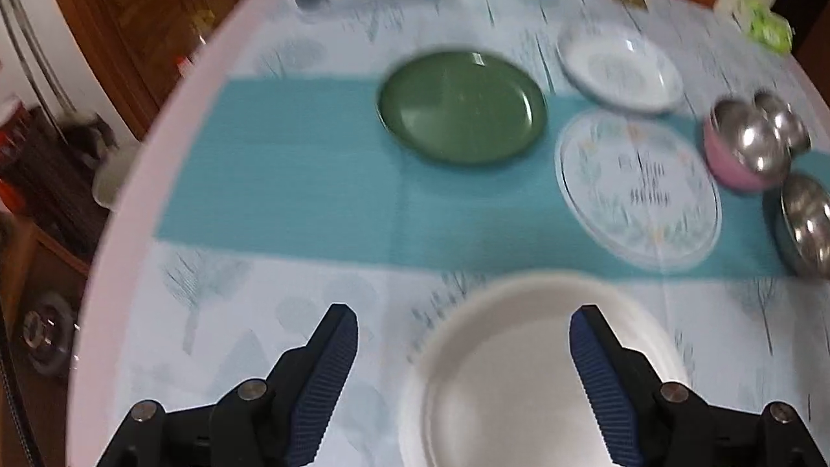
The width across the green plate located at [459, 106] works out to 17 centimetres.
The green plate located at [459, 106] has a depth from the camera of 41 centimetres.
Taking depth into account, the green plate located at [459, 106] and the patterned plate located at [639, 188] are 21 centimetres apart.
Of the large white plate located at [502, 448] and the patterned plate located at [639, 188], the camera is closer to the large white plate.
